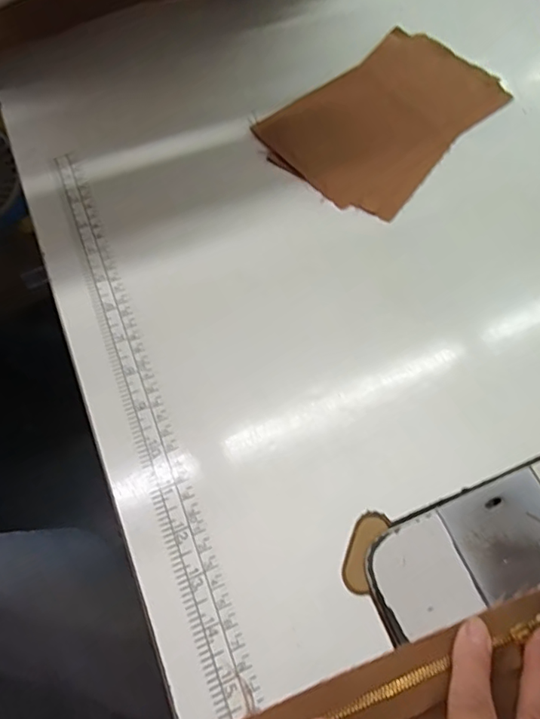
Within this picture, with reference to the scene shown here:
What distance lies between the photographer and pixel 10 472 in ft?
3.757

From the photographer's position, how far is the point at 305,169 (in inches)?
15.78

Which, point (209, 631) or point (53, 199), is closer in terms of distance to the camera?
point (209, 631)

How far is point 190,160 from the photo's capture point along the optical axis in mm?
402

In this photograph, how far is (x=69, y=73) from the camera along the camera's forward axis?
1.423 ft

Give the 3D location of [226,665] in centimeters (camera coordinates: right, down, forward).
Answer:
(-2.2, 15.3, 25.5)

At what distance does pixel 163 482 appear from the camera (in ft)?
0.964

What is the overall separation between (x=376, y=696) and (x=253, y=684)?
2.38 inches

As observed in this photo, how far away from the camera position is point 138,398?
31.7cm

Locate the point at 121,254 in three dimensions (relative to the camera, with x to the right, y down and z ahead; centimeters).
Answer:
(-10.6, -7.5, 36.3)

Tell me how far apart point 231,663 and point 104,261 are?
26.4 cm

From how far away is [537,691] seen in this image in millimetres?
229

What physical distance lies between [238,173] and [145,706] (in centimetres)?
37.9

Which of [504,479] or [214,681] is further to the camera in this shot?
[504,479]

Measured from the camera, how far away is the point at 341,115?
0.422 metres

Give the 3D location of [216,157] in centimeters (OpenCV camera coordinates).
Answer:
(-4.2, -15.9, 40.3)

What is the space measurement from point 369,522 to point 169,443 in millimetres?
125

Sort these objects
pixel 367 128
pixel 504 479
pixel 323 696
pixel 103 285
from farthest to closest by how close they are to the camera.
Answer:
pixel 367 128, pixel 103 285, pixel 504 479, pixel 323 696

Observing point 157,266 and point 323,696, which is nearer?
point 323,696

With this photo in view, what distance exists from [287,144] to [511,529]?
1.047ft

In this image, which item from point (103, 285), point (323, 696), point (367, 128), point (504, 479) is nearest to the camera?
point (323, 696)

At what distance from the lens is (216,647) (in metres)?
0.258

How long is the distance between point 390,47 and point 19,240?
2.124ft
